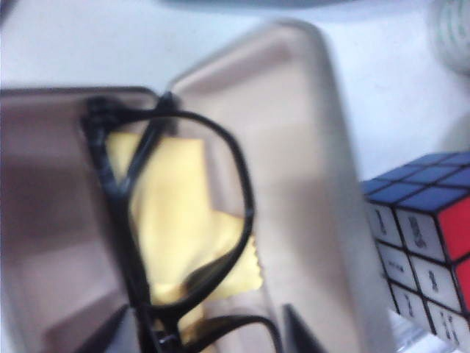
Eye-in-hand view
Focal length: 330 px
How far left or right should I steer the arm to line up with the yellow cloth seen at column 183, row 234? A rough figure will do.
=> left: 0.01 m
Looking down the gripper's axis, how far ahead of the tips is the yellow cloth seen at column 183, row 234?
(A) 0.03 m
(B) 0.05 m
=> A
